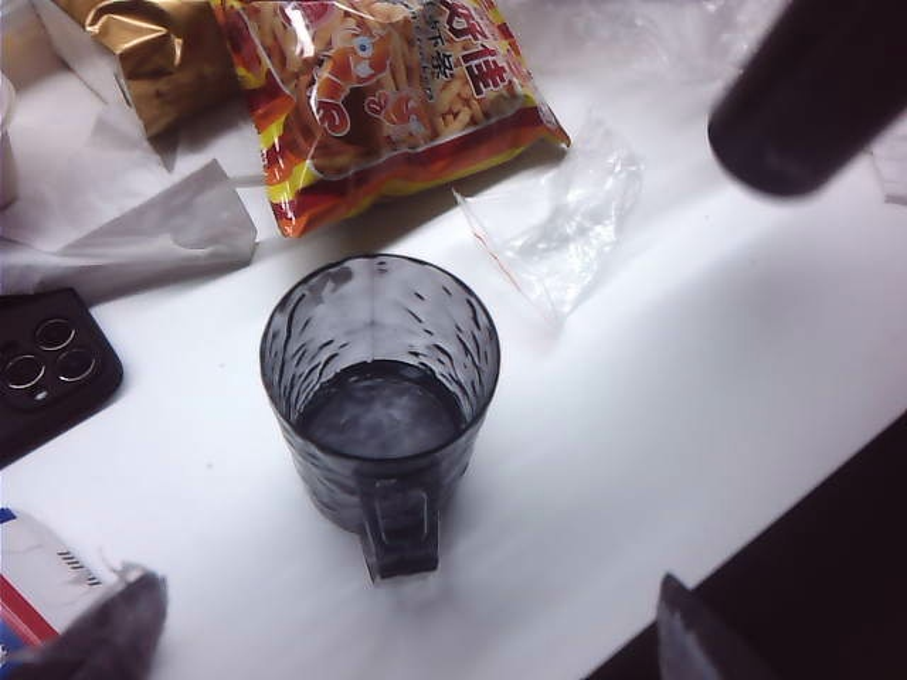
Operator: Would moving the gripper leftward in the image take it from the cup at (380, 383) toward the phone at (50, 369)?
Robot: yes
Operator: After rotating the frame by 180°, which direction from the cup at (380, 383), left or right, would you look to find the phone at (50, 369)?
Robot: right
